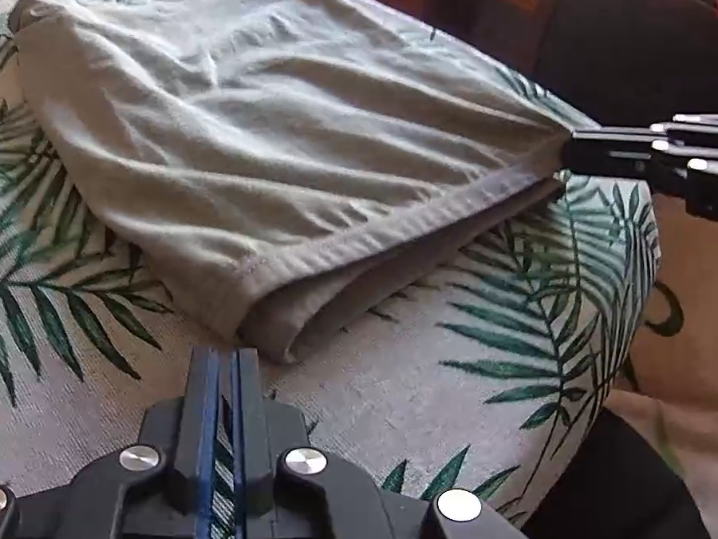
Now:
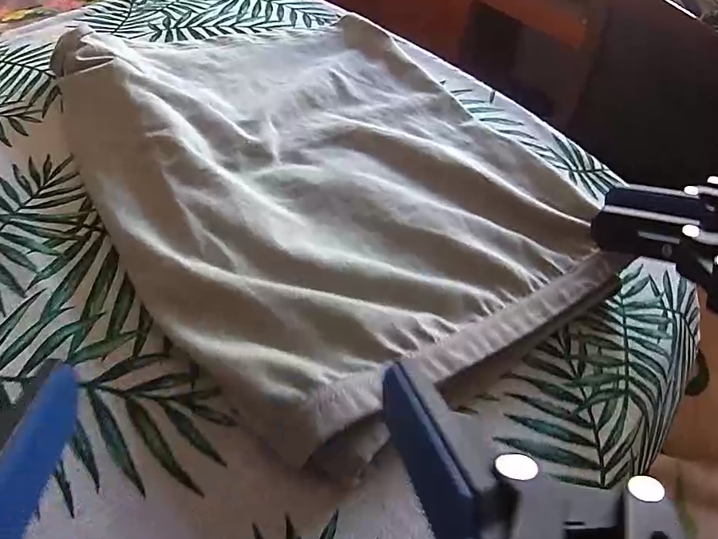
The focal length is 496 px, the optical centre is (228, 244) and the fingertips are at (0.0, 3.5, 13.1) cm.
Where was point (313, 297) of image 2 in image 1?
[244, 185]
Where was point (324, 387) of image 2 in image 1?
[255, 255]
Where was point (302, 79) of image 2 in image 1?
[243, 22]
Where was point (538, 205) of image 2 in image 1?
[476, 110]
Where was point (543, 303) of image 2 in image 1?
[482, 191]
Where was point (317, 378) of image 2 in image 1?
[249, 248]
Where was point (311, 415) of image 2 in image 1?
[242, 279]
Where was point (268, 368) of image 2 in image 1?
[201, 240]
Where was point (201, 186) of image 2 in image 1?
[140, 102]
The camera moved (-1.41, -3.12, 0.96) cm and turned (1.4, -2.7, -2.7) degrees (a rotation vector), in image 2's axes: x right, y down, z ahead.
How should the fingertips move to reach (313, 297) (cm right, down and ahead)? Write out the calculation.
In image 1: (244, 185)
Lens distortion: small
Without the rotation = (244, 185) rotated by (-1.4, 2.7, 2.7) degrees = (270, 198)
Shift in y = 198 - 297 = -99 px
Pixels from centre = 198 - 244 = -46 px
Depth = (focal length × move down - pixels from centre × move ahead) / shift = (496 × (-3.12) - (-46) × 0.96) / (-99) = (-1547.52 - (-44.16)) / (-99) = -1503.36 / (-99) = 15.2 cm
Right of the camera = (x - centre x) × depth / focal length = (313 - 228) × 15.2 / 496 = 2.6 cm
Down from the camera = (y - centre y) × depth / focal length = (297 - 244) × 15.2 / 496 = 1.6 cm
From the fingertips = (right, down, depth) - fingertips = (2.6, 1.6, 15.2) - (0.0, 3.5, 13.1) = (2.6, -1.9, 2.1) cm
Would closing now pinch that exact spot? no
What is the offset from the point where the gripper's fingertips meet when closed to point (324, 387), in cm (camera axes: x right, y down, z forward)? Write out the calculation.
In image 1: (255, 255)
Lens distortion: small
Without the rotation = (255, 255) rotated by (-1.4, 2.7, 2.7) degrees = (278, 269)
Shift in y = 269 - 387 = -118 px
Pixels from centre = 269 - 244 = 25 px
Depth = (focal length × move down - pixels from centre × move ahead) / shift = (496 × (-3.12) - 25 × 0.96) / (-118) = (-1547.52 - 24) / (-118) = -1571.52 / (-118) = 13.3 cm
Right of the camera ≈ 2.7 cm
Down from the camera ≈ 4.0 cm
From the fingertips = (right, down, depth) - fingertips = (2.7, 4.0, 13.3) - (0.0, 3.5, 13.1) = (2.7, 0.5, 0.2) cm
Would closing now pinch that exact spot? maybe
